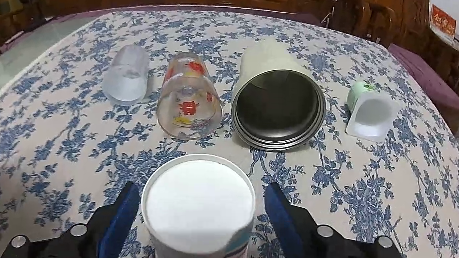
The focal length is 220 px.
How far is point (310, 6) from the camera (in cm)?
102.6
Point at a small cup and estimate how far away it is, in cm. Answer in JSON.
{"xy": [189, 112], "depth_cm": 25.2}
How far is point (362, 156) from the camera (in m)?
0.215
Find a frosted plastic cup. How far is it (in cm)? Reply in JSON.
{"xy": [127, 75], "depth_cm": 27.8}
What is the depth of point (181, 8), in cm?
108.3
